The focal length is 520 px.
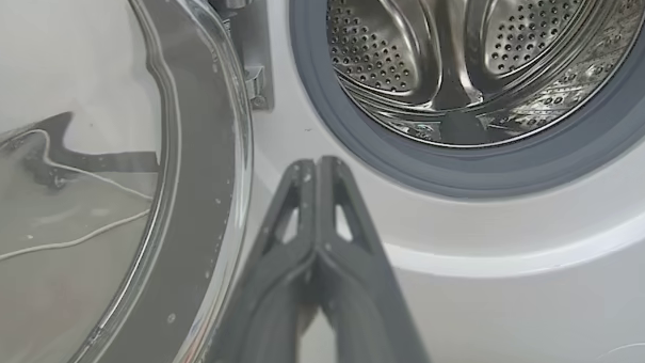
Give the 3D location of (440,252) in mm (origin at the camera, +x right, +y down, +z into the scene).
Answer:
(117, 71, 531)

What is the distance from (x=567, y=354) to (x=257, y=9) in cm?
48.3

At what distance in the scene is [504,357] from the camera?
0.585 meters

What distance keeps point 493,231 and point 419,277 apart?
0.085m

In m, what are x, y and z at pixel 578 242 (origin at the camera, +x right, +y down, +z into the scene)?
(0.248, 0.060, 0.513)

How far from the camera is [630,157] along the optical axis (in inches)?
18.40

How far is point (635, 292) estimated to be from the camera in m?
0.523

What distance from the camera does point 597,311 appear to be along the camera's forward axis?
539 millimetres

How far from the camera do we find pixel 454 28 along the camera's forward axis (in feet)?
2.609

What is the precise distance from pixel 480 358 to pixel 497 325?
5.3 cm

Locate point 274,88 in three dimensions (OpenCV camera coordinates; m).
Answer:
(-0.043, -0.082, 0.459)

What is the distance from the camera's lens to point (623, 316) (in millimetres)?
542

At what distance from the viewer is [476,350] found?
0.582m

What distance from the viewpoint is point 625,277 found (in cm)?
51.3

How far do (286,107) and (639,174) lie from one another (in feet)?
1.075

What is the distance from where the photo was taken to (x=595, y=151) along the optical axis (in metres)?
0.467
